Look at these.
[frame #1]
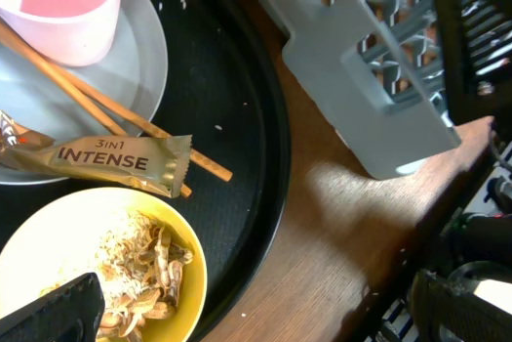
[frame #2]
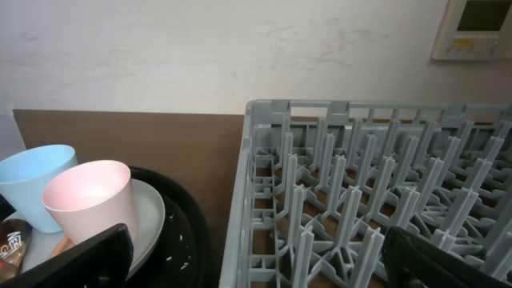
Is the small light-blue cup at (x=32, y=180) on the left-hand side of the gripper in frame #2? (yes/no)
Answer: Yes
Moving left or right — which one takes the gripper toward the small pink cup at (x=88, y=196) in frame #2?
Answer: Left
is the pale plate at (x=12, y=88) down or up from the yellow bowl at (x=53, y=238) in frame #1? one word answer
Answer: Up
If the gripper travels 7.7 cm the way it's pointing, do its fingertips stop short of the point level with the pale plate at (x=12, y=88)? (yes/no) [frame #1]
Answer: Yes
